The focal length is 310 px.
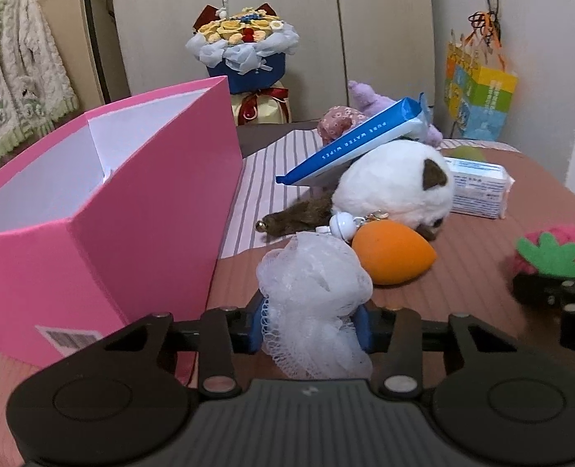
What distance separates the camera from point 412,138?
0.670ft

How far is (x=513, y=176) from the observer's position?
0.277 meters

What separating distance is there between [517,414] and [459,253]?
0.578 feet

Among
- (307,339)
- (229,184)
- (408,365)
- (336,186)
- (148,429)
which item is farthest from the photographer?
(229,184)

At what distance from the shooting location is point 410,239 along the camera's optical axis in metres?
0.172

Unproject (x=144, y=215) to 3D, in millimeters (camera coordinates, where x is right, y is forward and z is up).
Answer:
(-63, 126, 7)

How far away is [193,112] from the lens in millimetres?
194

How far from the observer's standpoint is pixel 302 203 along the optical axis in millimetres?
237

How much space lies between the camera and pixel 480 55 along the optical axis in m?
0.553

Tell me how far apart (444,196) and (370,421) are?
16.5 cm

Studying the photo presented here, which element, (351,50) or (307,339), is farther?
(351,50)

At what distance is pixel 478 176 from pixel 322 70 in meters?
0.835

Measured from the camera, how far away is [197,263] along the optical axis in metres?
0.186

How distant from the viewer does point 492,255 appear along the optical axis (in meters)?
0.190

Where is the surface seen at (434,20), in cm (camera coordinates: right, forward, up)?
(51.7, 82.1, 76.6)

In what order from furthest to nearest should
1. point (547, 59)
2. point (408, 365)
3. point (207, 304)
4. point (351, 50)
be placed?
point (351, 50)
point (547, 59)
point (207, 304)
point (408, 365)

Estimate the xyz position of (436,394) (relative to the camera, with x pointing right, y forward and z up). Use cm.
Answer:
(3.1, 5.4, -3.5)

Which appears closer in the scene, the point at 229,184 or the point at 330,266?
the point at 330,266

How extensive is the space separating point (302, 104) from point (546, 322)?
95.1cm

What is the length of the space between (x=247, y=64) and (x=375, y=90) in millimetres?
528

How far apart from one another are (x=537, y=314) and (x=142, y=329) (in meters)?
0.208

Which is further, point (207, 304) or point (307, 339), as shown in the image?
point (207, 304)

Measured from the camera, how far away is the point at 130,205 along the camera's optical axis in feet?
0.374
